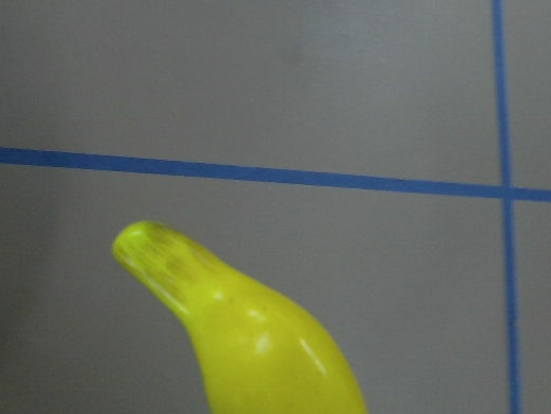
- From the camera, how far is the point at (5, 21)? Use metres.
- Approximately 0.340 m.
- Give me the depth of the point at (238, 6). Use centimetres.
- Looks like 34.5 cm.
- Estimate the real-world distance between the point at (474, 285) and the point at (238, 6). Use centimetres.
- They're about 25.0 cm apart.
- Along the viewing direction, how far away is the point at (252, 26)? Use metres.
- Around 0.344 m.
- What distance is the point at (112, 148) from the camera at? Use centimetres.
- Roughly 33.6 cm from the viewpoint.
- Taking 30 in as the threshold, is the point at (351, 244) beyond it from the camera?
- no
